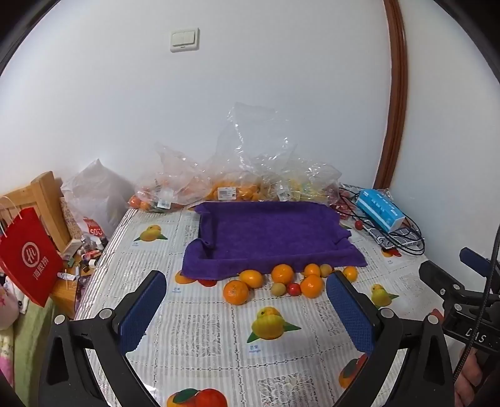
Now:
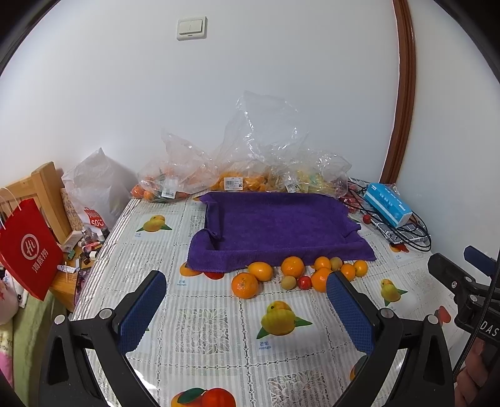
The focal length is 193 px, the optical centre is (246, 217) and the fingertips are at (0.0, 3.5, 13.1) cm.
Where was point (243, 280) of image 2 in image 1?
[234, 287]
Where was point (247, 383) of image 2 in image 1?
[237, 384]
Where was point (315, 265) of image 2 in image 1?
[304, 272]
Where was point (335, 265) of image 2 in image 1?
[325, 272]
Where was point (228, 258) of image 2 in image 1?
[221, 266]
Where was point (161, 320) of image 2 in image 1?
[157, 325]
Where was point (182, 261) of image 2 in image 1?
[177, 270]
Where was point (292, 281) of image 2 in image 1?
[281, 288]
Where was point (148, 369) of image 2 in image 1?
[145, 371]
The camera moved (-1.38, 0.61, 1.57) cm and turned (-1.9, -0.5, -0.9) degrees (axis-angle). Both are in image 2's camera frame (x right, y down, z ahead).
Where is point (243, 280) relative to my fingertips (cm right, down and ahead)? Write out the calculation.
Match in image 1: (234, 287)
Lens distortion: small
Corrected for the turn = (234, 287) rotated by (1.9, 0.5, 0.9) degrees = (235, 280)
Shift in x = 235 - 243 = -8 px, too small to triangulate
Estimated depth ~ 28.1 cm
Right of the camera ~ -0.4 cm
Down from the camera ~ 9.6 cm
From the fingertips = (right, down, depth) - fingertips = (-0.4, 9.6, 28.1) - (0.0, 3.5, 13.1) = (-0.4, 6.1, 15.0) cm
Would the fingertips close on that exact spot? no
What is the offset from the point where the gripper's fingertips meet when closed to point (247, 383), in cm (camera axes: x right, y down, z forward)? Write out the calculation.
Match in image 1: (237, 384)
Lens distortion: too large to triangulate
Estimated depth ~ 17.6 cm
Right of the camera ~ 0.1 cm
Down from the camera ~ 20.9 cm
From the fingertips = (right, down, depth) - fingertips = (0.1, 20.9, 17.6) - (0.0, 3.5, 13.1) = (0.1, 17.4, 4.5) cm
Would the fingertips close on that exact spot? no
